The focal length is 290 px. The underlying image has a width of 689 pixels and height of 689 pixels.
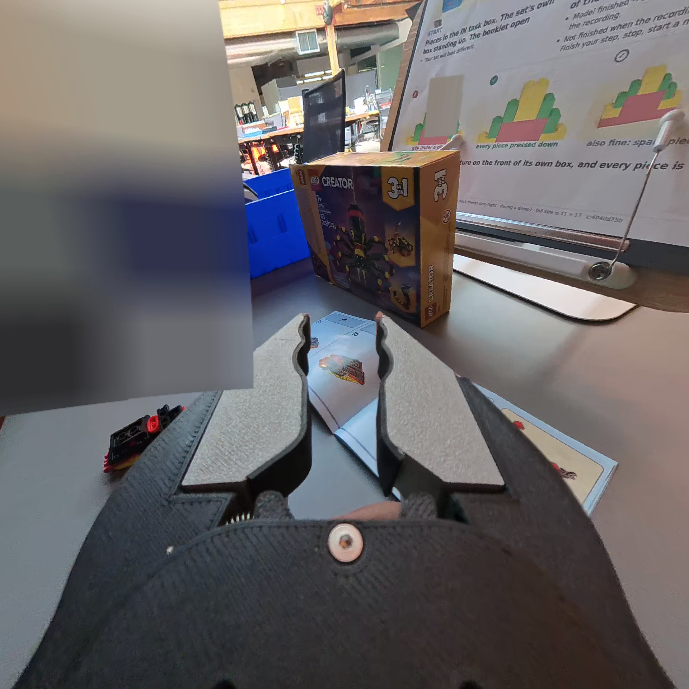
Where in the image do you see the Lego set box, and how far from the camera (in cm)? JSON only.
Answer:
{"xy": [376, 231], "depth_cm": 26.2}

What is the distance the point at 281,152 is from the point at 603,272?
542.9cm

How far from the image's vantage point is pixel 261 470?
0.065 meters

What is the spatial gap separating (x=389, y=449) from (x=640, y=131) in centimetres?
26.0

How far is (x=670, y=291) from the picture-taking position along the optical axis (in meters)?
0.176

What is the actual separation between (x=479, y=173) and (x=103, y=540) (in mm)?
324

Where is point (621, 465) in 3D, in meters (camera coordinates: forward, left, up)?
(0.162, -0.156, -0.068)

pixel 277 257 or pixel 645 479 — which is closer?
pixel 645 479

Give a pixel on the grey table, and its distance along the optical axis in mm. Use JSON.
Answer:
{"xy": [522, 354], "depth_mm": 237}

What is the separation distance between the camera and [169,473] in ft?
0.211

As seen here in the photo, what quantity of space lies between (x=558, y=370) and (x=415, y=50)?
34.3 cm

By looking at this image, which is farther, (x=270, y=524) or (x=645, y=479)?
(x=645, y=479)

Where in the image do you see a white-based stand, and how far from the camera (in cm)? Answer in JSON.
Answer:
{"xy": [559, 93], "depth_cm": 21.0}

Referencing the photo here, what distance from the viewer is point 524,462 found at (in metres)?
0.068

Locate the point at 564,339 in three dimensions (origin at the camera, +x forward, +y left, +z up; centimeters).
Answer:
(24.3, -18.5, 0.4)

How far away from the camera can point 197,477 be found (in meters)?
0.064

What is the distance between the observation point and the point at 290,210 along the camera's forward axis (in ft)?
1.345

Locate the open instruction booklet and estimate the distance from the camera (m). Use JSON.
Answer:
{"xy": [346, 373], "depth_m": 0.226}

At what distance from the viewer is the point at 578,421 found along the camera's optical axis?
186 millimetres

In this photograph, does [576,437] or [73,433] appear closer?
[576,437]

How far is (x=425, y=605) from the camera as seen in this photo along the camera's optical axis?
0.141ft
